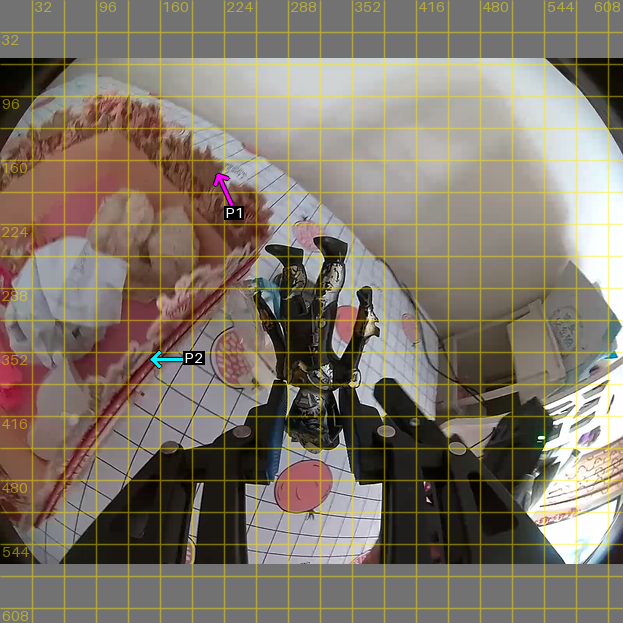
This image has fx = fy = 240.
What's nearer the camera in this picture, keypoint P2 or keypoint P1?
keypoint P2

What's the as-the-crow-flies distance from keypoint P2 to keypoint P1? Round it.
12 cm

